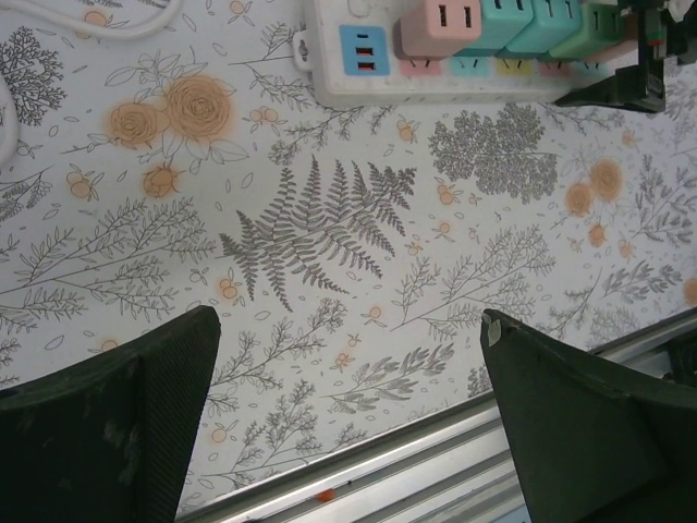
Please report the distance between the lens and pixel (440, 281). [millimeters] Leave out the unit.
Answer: 339
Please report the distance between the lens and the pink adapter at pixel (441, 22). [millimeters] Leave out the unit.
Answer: 263
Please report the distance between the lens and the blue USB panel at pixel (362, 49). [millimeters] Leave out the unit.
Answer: 292
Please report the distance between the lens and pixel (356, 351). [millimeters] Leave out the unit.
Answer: 313
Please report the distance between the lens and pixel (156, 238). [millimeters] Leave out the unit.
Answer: 271
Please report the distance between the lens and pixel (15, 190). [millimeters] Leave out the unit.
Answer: 248
